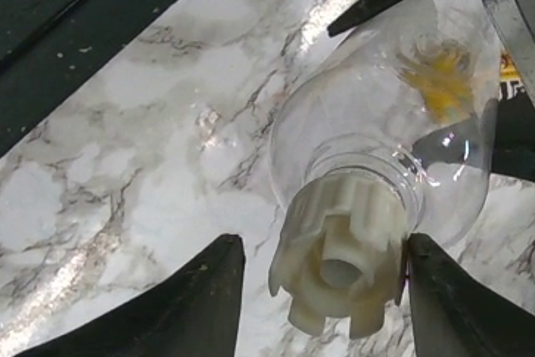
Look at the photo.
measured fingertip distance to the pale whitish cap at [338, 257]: 2.1 cm.
